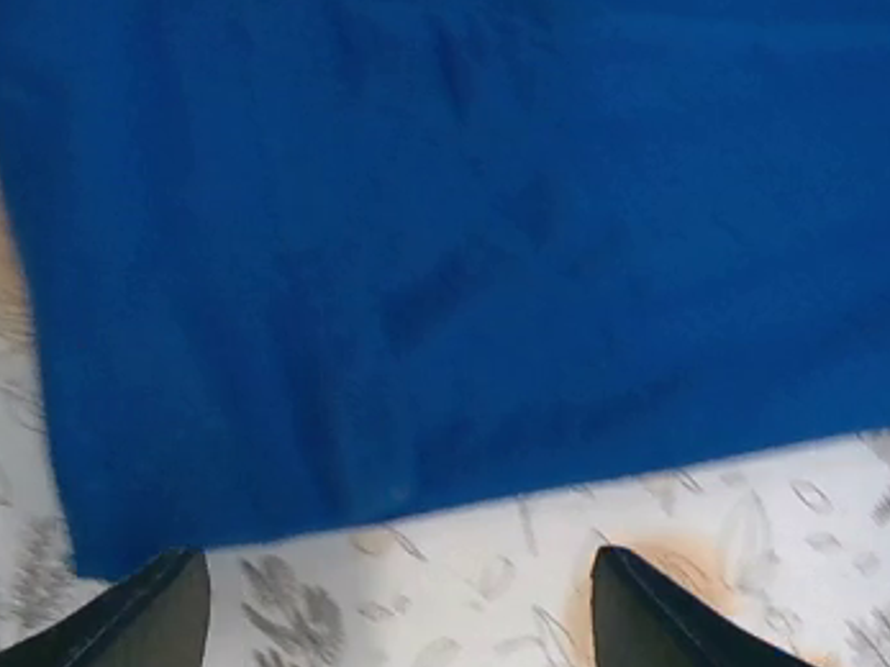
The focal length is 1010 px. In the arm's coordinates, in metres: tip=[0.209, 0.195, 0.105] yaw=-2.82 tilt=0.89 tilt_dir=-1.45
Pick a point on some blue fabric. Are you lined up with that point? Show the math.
Blue fabric: at (460, 160)
Going straight down, the gripper lands at: (310, 523)
Offset right in the picture ~ 0.035 m
Offset up in the picture ~ 0.085 m
Picture right, in the arm's axes = (cos(yaw), sin(yaw)) = (cos(-2.82), sin(-2.82)) = (-0.949, -0.316)
Picture up, in the arm's axes = (-sin(yaw), cos(yaw)) = (0.316, -0.949)
Move = offset right * picture right + offset up * picture up = 0.035 * (-0.949, -0.316) + 0.085 * (0.316, -0.949) = (-0.006, -0.092) m
New position = tip + move = (0.209, 0.195) + (-0.006, -0.092) = (0.203, 0.103) m
Length of the move = sqrt((-0.006)**2 + (-0.092)**2) = 0.092 m
Lined up (within 0.02 m)? 0.092 >= 0.02, so no
